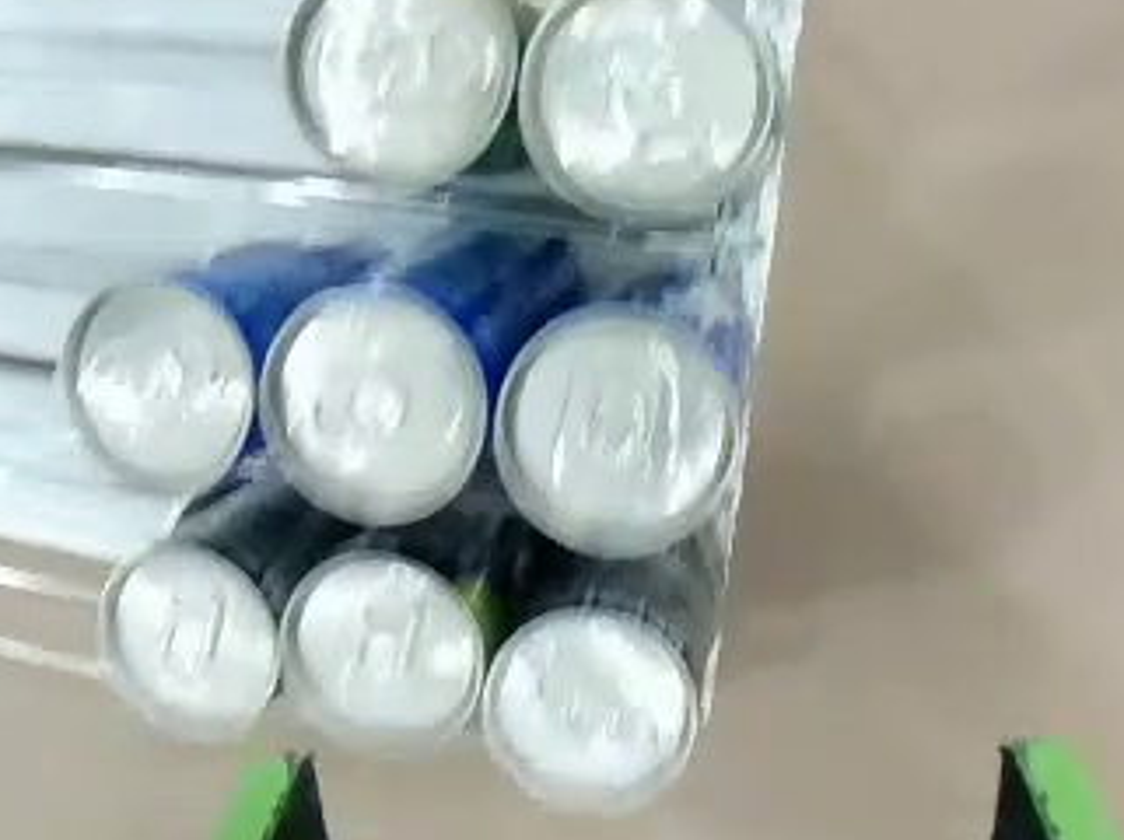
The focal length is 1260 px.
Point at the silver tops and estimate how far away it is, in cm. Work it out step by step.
Position in the image: (379, 390)
Edges: (286, 326), (461, 482)
Span in pixels = √((461 - 286)² + (482 - 326)²) = 234 px
Real span ≈ 5.2 cm
Depth = focal length × real span / span in pixels = 1260 × 5.2 / 234 = 28.0 cm
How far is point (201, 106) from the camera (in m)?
0.396
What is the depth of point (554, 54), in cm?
25.0
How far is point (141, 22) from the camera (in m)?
0.392
